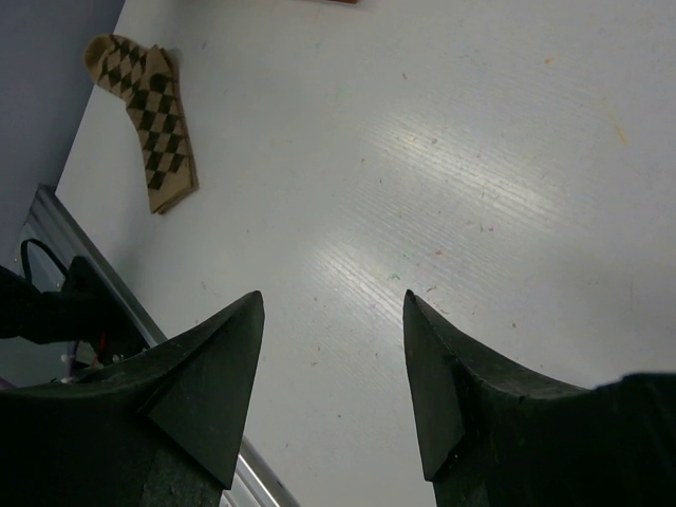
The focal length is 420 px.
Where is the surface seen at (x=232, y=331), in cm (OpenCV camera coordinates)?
(-3.0, 2.1, 11.0)

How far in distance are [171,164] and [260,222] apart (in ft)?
0.508

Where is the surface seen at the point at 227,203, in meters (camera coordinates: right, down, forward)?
(-0.126, -0.051, 0.439)

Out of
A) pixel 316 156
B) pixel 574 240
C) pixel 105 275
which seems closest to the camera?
pixel 574 240

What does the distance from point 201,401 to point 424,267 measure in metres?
0.246

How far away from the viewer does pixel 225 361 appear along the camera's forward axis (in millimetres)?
103

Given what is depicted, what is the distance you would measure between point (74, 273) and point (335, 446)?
1.497 feet

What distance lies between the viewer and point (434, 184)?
1.041 ft

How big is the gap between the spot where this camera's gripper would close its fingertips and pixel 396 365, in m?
0.191

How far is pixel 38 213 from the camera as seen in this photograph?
671mm

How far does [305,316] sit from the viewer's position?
0.371 metres

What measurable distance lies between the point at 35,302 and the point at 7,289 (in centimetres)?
3.0

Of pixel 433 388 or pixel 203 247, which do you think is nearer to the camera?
pixel 433 388

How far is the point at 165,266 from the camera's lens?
48.7 cm

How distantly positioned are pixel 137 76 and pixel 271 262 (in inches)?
13.48

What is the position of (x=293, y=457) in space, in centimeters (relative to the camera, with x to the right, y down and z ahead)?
(-4.7, 18.2, 36.4)

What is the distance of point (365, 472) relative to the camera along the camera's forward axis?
32.6 cm

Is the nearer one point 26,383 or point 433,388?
point 433,388

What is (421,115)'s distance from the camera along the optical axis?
328 millimetres

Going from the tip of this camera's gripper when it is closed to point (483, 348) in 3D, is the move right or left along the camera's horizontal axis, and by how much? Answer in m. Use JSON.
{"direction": "right", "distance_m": 0.036}

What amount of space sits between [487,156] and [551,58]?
7.6cm

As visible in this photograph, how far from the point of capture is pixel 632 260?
0.246 m

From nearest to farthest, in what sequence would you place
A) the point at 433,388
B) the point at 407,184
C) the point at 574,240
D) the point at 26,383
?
the point at 433,388 < the point at 574,240 < the point at 407,184 < the point at 26,383

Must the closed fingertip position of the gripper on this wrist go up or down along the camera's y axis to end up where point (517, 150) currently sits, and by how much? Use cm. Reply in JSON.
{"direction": "up", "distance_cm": 8.8}

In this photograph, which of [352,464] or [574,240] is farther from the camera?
[352,464]

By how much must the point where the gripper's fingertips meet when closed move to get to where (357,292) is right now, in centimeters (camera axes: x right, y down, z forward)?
(1.4, 1.5, 19.6)

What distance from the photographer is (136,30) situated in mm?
568
